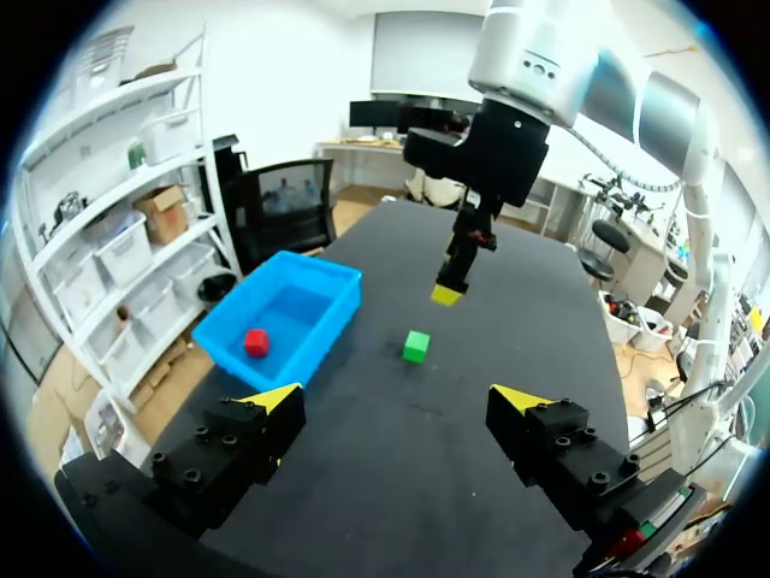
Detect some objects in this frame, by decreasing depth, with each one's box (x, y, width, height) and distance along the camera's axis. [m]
1. black computer monitor: [349, 101, 52, 28]; 2.458 m
2. white plastic storage box: [165, 242, 58, 60]; 1.197 m
3. black stool: [578, 219, 52, 63]; 1.164 m
4. black mesh office chair: [223, 159, 113, 116]; 1.052 m
5. blue plastic bin: [192, 252, 169, 139]; 0.425 m
6. green cube: [403, 331, 28, 33]; 0.343 m
7. red cube: [244, 330, 26, 28]; 0.316 m

